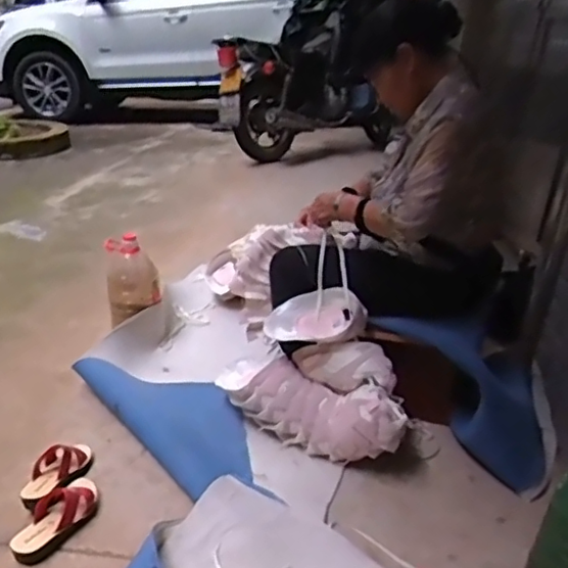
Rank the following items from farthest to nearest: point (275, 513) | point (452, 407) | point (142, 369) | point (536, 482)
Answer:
point (142, 369) → point (452, 407) → point (536, 482) → point (275, 513)

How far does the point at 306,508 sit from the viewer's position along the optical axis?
131.8cm

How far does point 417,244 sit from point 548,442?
23.98 inches

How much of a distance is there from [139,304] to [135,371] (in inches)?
9.96

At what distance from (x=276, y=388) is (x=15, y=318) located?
1241 mm

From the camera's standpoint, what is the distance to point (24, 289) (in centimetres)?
244.9

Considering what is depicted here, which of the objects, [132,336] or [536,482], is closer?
[536,482]

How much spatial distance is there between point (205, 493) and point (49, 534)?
32.6 centimetres

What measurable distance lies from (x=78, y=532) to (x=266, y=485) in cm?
41.8

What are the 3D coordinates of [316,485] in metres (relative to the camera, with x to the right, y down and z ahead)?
(0.073, 0.462, 1.397)

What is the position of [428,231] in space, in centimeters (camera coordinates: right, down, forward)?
(33.5, -11.8, 149.5)

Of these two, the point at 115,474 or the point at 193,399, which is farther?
the point at 193,399

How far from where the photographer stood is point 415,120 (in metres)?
1.618

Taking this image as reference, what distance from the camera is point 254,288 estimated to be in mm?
1753

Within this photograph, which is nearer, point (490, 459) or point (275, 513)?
point (275, 513)

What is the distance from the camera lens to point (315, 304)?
1590 mm

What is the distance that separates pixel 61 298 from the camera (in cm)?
235.0

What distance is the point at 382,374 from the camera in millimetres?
1441

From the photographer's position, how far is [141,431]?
4.983ft

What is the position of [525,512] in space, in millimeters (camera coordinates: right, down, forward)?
(541, 512, 1377)

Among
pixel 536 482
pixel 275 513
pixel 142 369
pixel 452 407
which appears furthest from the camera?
pixel 142 369

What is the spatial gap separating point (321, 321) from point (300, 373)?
0.462 ft

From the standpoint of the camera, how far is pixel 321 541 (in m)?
1.230
